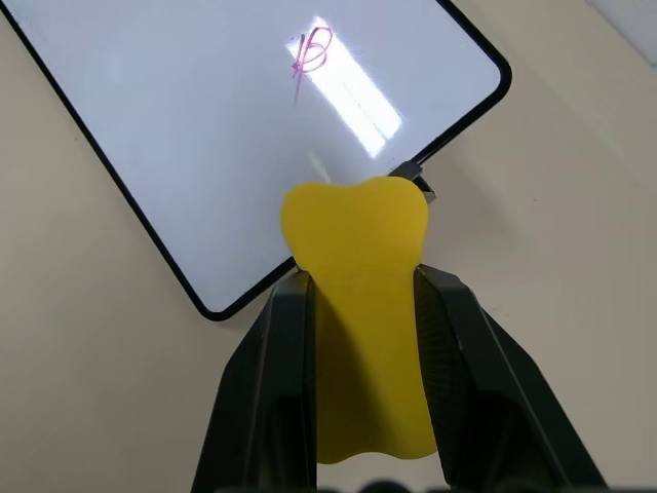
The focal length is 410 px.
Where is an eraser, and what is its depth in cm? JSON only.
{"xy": [361, 317], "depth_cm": 9.5}
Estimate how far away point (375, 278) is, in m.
0.096
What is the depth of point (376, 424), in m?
0.090
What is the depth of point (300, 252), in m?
0.097
